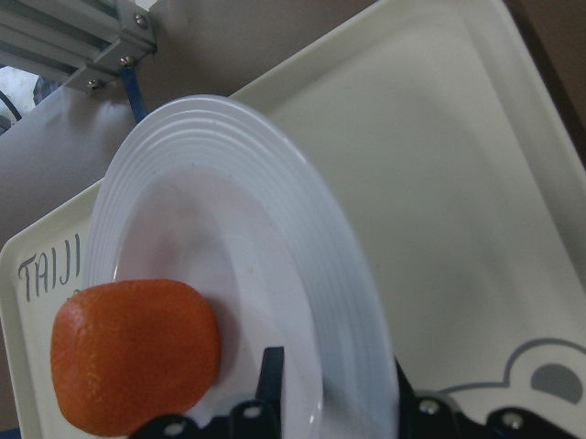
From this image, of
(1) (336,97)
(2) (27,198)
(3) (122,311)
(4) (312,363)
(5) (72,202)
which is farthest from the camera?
(2) (27,198)

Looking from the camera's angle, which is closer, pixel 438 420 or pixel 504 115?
pixel 438 420

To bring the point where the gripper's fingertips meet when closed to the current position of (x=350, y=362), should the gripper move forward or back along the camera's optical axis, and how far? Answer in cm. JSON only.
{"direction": "back", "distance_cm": 3.6}

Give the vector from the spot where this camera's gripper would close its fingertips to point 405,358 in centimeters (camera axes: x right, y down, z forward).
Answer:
(3.7, 0.4, 2.8)

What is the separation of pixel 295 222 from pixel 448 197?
8.5 cm

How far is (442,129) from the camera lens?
18.4cm

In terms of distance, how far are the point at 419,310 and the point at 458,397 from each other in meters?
0.038

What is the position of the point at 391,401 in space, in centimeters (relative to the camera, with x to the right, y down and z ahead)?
(2.7, 5.0, 11.8)

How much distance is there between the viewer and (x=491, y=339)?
172 millimetres

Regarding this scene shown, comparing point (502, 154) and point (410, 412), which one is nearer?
point (410, 412)

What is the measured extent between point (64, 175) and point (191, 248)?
6.81 inches

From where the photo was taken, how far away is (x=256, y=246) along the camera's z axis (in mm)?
165

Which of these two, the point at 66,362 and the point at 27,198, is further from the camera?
the point at 27,198

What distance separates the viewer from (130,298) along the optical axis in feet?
0.578

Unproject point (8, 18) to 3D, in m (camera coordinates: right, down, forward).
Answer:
(-0.142, -0.100, 0.209)

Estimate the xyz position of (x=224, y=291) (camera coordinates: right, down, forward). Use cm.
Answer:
(-3.1, 3.1, 18.6)

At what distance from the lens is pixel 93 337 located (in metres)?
0.162

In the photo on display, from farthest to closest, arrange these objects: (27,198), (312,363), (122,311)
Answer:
(27,198) → (122,311) → (312,363)

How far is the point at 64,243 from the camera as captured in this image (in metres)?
0.309

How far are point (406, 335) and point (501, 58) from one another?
0.123 meters

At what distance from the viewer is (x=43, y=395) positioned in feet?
1.034

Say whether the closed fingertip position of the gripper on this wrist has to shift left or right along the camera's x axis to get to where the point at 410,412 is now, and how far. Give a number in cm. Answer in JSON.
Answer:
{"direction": "right", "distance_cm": 1.9}

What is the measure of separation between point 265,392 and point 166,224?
4.25 inches

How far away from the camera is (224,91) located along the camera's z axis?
0.244 metres

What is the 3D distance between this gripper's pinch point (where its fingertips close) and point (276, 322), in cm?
2.6

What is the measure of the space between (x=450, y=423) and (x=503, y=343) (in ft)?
0.258

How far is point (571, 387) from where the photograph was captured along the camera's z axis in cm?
15.8
